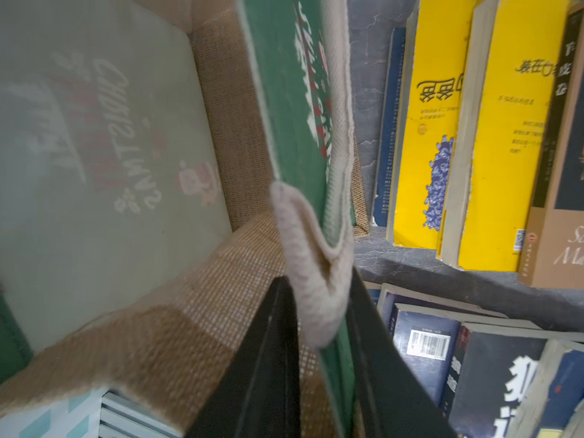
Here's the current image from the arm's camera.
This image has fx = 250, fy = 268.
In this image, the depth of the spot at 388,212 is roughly 266 mm.
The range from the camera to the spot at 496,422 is 239 mm.
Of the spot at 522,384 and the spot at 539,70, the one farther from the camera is the spot at 522,384.
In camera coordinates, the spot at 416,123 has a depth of 240 mm.
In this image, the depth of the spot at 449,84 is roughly 229 mm.
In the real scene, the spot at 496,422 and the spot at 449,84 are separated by 321 mm, point to point.
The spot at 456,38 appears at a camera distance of 224 mm.
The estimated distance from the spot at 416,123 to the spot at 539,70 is 106 mm.
